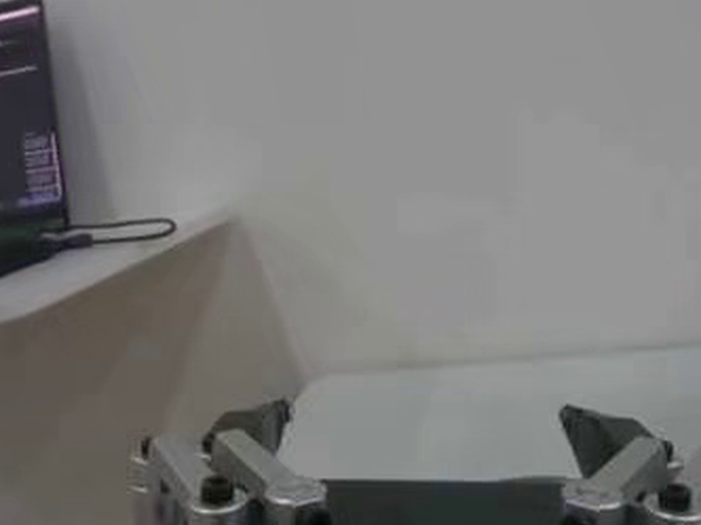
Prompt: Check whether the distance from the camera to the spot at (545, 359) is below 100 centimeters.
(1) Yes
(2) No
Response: 1

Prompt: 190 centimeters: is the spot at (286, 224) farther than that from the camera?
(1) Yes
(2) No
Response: 2

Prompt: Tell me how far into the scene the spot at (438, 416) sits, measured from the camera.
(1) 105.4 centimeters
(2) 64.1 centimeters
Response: 2

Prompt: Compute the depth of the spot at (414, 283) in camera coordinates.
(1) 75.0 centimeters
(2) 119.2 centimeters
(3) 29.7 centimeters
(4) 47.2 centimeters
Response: 1

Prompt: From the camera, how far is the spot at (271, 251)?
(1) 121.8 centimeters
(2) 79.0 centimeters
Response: 2

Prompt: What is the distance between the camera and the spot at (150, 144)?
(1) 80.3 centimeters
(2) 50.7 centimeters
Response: 1

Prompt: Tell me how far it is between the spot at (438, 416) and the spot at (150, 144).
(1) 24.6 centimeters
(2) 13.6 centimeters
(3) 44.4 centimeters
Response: 3

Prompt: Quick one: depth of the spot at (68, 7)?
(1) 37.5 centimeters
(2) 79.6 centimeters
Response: 2

